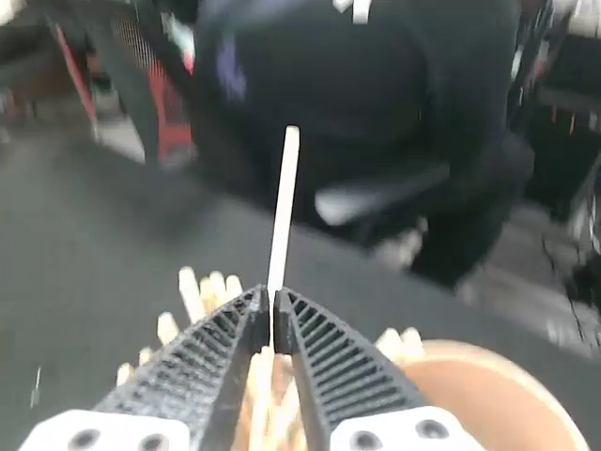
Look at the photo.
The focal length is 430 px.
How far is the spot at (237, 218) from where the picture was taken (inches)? 18.8 inches
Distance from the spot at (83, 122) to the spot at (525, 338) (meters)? 2.105 meters
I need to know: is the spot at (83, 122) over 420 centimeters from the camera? no
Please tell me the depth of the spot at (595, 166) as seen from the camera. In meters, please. 1.388 meters
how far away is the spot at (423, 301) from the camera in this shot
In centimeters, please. 39.1 centimeters
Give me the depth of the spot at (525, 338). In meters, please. 0.363 meters
